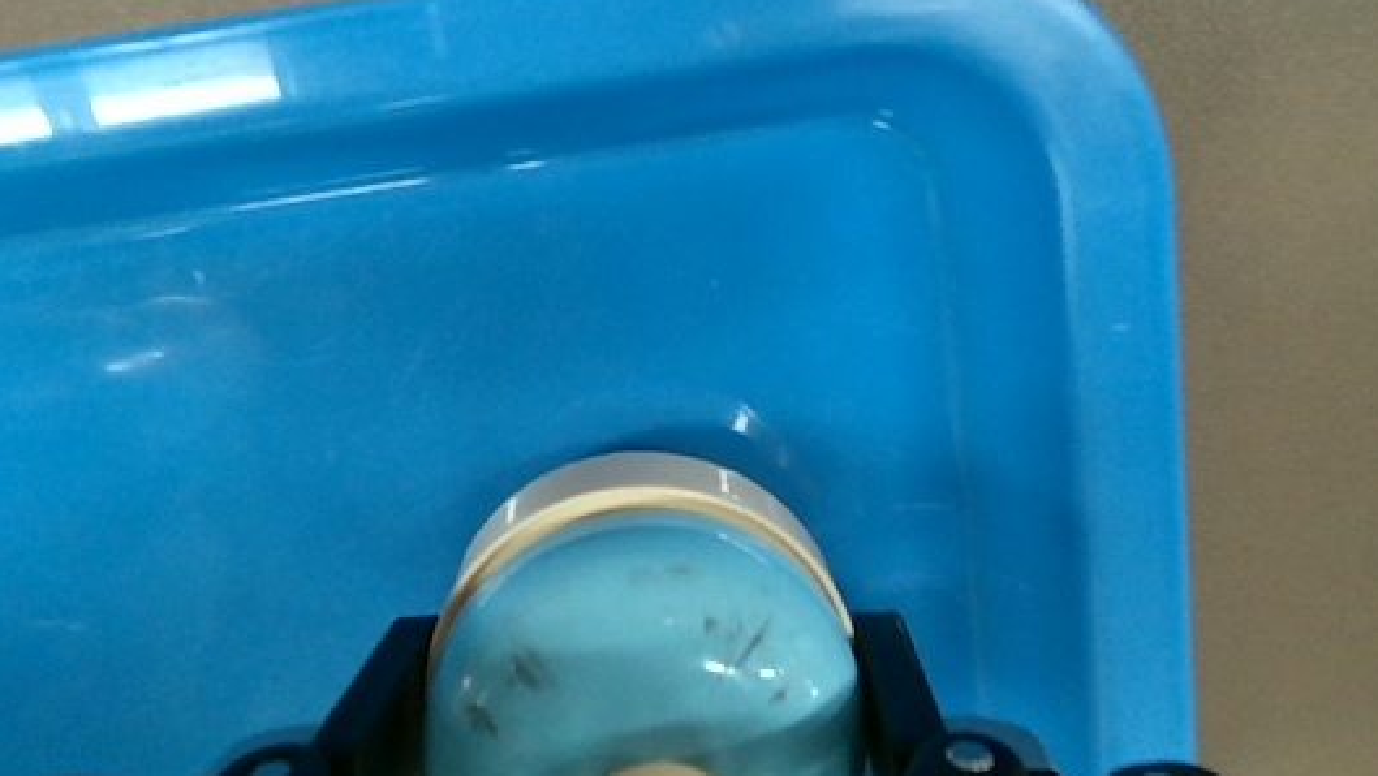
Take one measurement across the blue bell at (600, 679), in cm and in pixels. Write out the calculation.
Real size ≈ 5.4 cm
Endpoints: (428, 679), (858, 679)
Size in pixels = 858 − 428 = 430 px
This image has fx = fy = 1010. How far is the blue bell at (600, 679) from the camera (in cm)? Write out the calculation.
Distance from the camera = focal length × real size / size in pixels = 1010 × 5.4 / 430 = 12.7 cm
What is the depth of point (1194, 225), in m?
0.155
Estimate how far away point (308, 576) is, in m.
0.169
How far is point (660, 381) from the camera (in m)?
0.160
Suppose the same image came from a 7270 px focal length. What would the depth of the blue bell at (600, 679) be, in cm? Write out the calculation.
Distance from the camera = focal length × real size / size in pixels = 7270 × 5.4 / 430 = 91.3 cm
